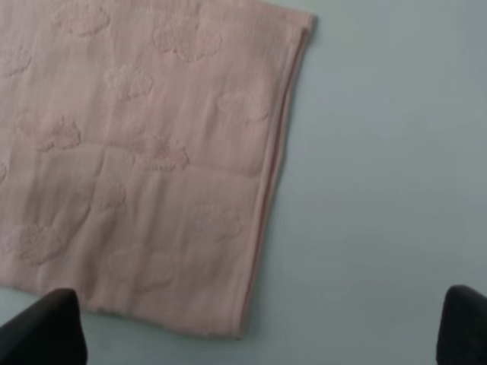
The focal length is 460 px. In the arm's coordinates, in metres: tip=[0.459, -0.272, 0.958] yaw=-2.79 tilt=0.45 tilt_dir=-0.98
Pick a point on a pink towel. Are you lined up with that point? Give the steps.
Pink towel: at (144, 108)
Going straight down, the gripper lands at: (273, 237)
Gap right in the image ≈ -0.098 m
Gap up in the image ≈ 0.098 m
Image right, in the arm's axes = (cos(yaw), sin(yaw)) = (cos(-2.79), sin(-2.79)) = (-0.939, -0.344)
Image up, in the arm's axes = (-sin(yaw), cos(yaw)) = (0.344, -0.939)
Move = gap right × image right + gap up × image up = -0.098 × (-0.939, -0.344) + 0.098 × (0.344, -0.939) = (0.126, -0.058) m
Target = tip + move = (0.459, -0.272) + (0.126, -0.058) = (0.585, -0.330) m
Distance to move = √(0.126² + (-0.058)²) = 0.139 m
Lined up (within 0.02 m)? 0.139 ≥ 0.02, so no
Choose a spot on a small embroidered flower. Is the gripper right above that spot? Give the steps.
Small embroidered flower: at (78, 18)
Going straight down, the gripper lands at: (273, 237)
Gap right in the image ≈ -0.151 m
Gap up in the image ≈ 0.169 m
Image right, in the arm's axes = (cos(yaw), sin(yaw)) = (cos(-2.79), sin(-2.79)) = (-0.939, -0.344)
Image up, in the arm's axes = (-sin(yaw), cos(yaw)) = (0.344, -0.939)
Move = gap right × image right + gap up × image up = -0.151 × (-0.939, -0.344) + 0.169 × (0.344, -0.939) = (0.200, -0.107) m
Target = tip + move = (0.459, -0.272) + (0.200, -0.107) = (0.659, -0.379) m
Distance to move = √(0.200² + (-0.107)²) = 0.227 m
Lined up (within 0.02 m)? 0.227 ≥ 0.02, so no
